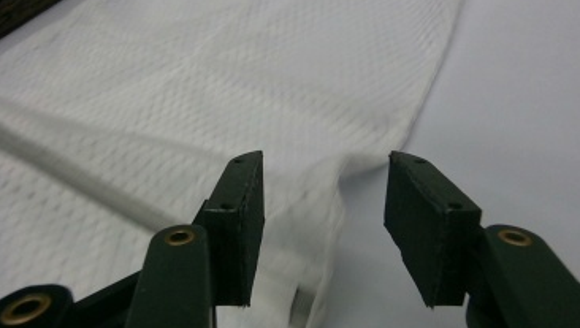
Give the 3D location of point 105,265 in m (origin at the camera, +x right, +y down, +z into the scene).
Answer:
(-0.081, 0.045, 0.153)

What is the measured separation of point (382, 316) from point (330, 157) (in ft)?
0.25

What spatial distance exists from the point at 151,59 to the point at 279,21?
0.09 m

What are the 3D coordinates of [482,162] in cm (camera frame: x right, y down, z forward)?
(9.2, -0.1, 16.3)

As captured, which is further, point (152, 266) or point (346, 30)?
point (346, 30)

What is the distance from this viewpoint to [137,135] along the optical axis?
19.4cm

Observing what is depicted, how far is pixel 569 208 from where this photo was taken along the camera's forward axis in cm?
14.5

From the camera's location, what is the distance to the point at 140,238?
0.518 ft

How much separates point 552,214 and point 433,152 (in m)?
0.06

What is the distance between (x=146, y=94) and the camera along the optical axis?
21.5 cm

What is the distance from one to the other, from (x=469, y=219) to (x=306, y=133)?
0.12m

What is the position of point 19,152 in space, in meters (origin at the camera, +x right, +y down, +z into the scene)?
(-0.154, -0.006, 0.198)

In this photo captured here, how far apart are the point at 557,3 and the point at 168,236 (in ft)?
0.94

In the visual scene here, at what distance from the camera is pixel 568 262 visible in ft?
0.43

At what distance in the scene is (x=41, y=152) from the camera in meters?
0.20

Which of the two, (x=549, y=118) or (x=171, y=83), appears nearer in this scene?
(x=549, y=118)

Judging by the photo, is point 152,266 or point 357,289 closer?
point 152,266

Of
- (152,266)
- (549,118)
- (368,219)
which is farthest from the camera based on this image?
(549,118)

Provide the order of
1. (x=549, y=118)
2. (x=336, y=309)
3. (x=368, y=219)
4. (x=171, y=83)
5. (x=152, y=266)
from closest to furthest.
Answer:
(x=152, y=266) → (x=336, y=309) → (x=368, y=219) → (x=549, y=118) → (x=171, y=83)

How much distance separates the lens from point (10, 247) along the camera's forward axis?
16.4 cm

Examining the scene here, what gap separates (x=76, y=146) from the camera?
0.638 feet

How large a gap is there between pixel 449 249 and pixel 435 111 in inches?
5.14

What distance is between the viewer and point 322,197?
0.524ft
